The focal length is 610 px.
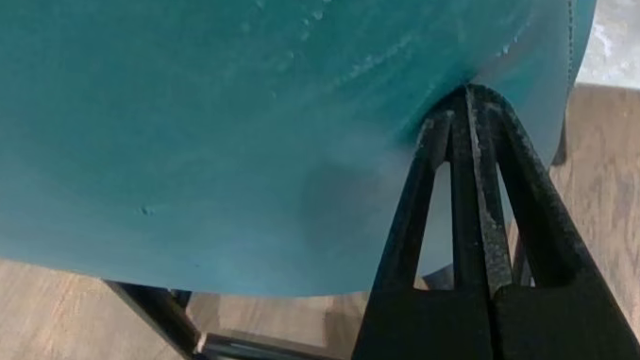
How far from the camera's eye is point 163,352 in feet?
2.851

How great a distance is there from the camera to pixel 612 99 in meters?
0.848

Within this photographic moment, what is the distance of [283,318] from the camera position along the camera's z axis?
850 millimetres

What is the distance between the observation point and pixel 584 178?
803mm

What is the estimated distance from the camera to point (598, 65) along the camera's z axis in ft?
2.894

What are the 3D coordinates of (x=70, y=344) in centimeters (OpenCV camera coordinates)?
(-33.8, 22.4, 92.0)

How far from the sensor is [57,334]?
93.3 cm

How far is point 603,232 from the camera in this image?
76.8 cm

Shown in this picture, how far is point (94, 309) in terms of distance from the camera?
3.047 feet

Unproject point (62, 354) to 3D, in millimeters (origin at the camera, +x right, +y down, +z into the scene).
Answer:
(-347, 237, 917)

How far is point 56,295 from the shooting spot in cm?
95.5
